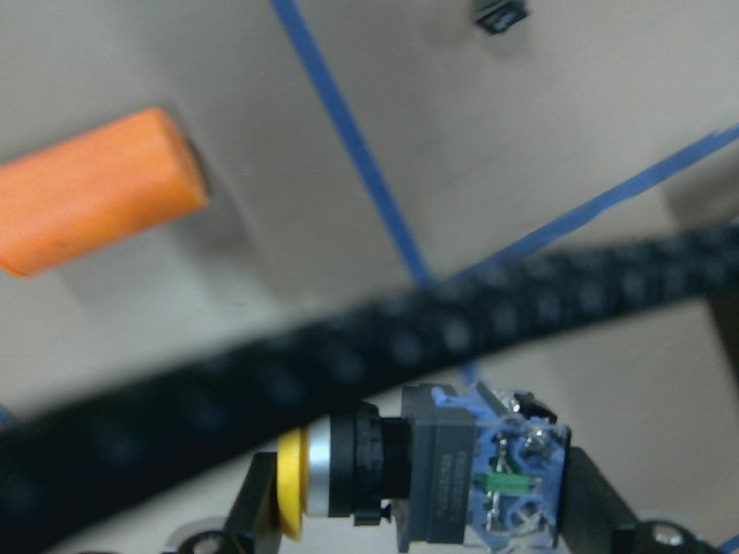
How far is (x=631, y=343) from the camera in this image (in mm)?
301

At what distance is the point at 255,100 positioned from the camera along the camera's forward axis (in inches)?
9.93

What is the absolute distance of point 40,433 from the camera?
15.4 cm

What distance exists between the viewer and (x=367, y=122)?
0.261 metres

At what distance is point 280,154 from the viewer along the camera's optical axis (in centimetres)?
25.8

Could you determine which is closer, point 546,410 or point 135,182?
point 546,410

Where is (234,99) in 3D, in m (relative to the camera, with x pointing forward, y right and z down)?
(0.251, -0.064, -0.084)

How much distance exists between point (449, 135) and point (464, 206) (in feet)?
0.118

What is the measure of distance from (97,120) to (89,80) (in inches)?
0.70

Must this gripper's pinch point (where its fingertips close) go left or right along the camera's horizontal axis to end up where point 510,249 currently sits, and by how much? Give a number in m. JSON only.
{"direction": "right", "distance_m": 0.060}

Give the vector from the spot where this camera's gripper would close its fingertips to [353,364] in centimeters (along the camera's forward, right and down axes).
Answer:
(0.7, -1.8, -3.1)

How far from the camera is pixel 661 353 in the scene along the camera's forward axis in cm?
30.5

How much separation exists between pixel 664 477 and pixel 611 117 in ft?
0.700

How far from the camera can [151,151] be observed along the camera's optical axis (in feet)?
0.689

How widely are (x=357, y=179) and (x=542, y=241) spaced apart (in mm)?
104

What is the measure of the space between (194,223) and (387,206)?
9.4 centimetres

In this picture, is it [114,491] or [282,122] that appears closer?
[114,491]

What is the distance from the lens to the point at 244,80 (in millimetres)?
250

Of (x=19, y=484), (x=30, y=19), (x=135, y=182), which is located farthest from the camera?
(x=30, y=19)

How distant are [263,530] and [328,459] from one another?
0.023 m

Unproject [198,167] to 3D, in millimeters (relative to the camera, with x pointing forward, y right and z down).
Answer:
(253, -83, -53)

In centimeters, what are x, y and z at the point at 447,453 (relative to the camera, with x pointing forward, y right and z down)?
(13.0, 1.8, 4.2)

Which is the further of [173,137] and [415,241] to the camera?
[415,241]

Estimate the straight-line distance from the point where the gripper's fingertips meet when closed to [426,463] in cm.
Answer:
3.3

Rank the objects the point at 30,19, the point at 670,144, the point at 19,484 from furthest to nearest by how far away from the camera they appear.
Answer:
the point at 670,144
the point at 30,19
the point at 19,484

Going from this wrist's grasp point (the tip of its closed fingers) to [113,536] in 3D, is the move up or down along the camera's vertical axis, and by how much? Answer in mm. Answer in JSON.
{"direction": "down", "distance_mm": 75}

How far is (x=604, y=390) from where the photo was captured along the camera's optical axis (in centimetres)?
30.4
